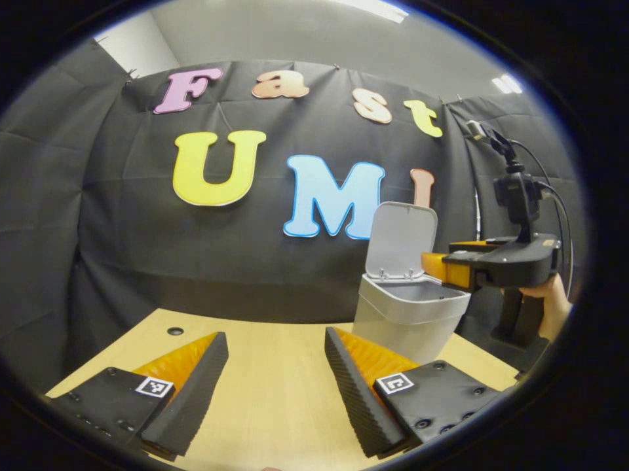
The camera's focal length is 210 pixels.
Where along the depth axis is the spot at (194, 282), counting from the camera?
Depth: 675 mm.
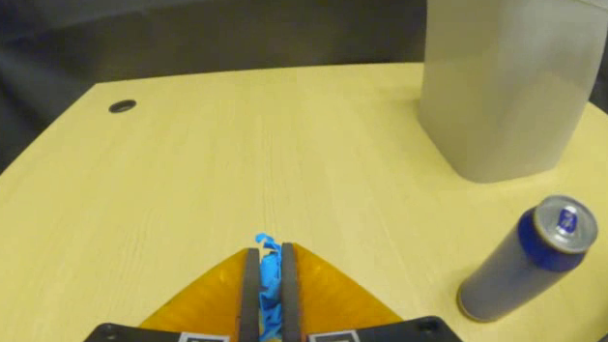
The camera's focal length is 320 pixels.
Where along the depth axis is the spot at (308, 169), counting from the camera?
Depth: 393 mm.
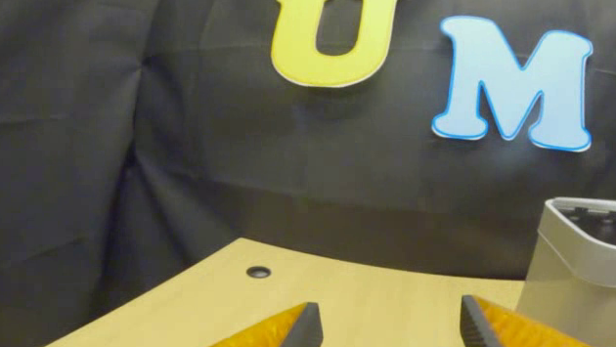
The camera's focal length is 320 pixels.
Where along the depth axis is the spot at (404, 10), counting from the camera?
Depth: 669 mm.
